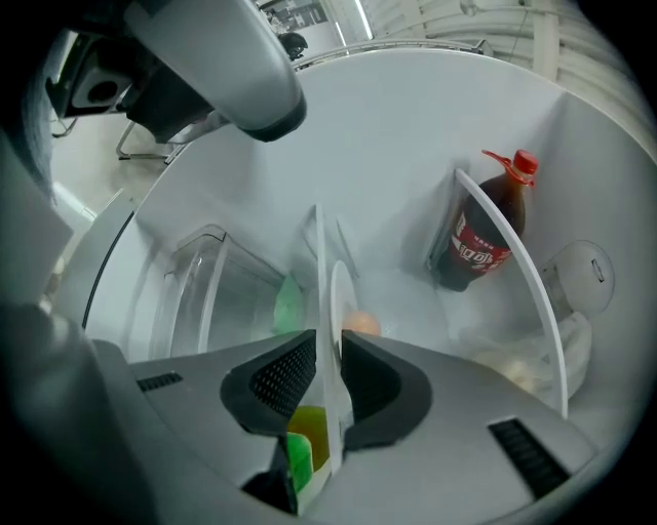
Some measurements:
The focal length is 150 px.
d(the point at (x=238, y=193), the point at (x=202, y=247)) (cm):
12.3
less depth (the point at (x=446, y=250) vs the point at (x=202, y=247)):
point at (x=202, y=247)
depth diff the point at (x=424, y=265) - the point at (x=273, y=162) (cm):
21.5
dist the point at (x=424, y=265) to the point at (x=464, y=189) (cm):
24.2
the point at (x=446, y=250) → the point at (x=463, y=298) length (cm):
15.5
